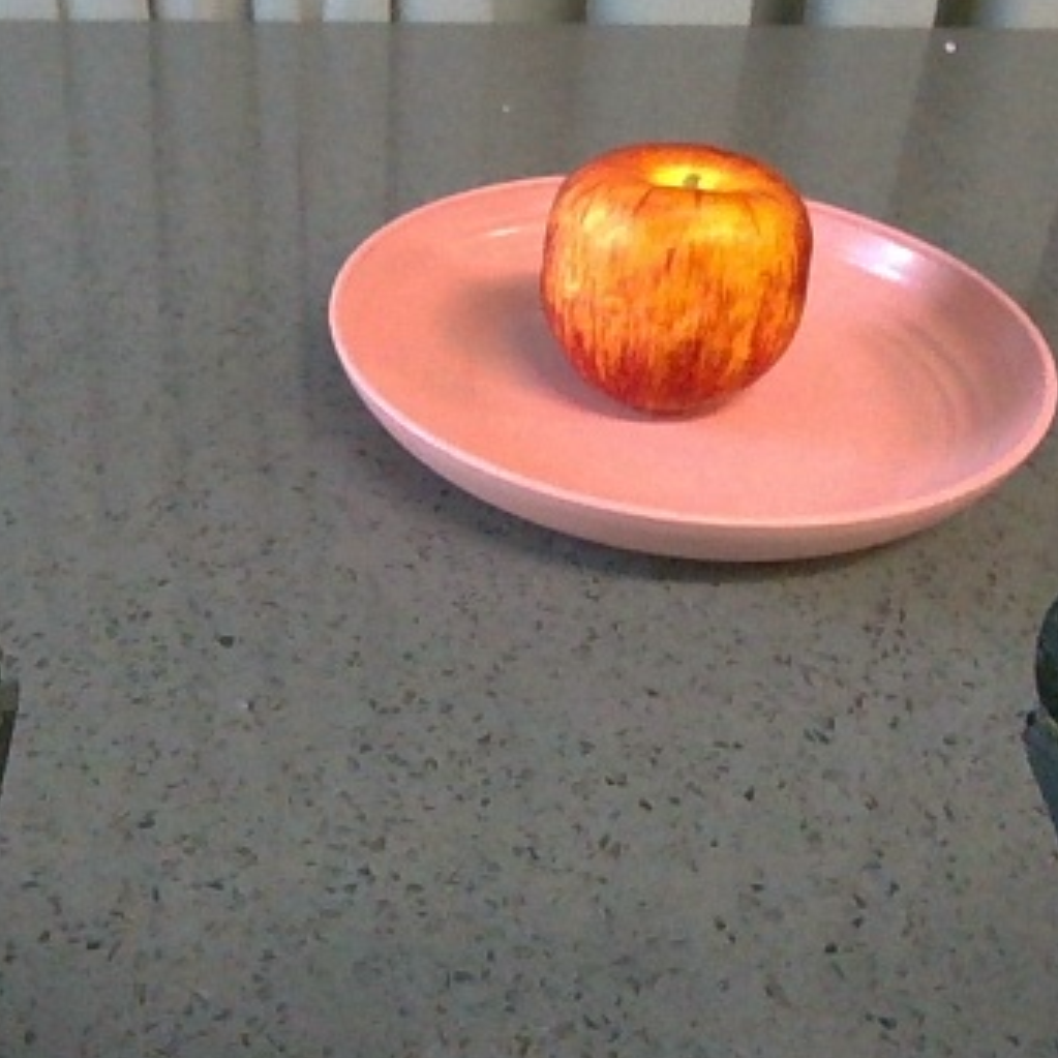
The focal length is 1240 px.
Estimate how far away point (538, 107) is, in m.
0.59
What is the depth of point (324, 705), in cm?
25.5
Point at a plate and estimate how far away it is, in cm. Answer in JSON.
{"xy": [879, 448], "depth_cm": 32.8}
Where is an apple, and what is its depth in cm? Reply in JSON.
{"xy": [671, 277], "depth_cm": 30.4}
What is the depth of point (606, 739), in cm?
24.8
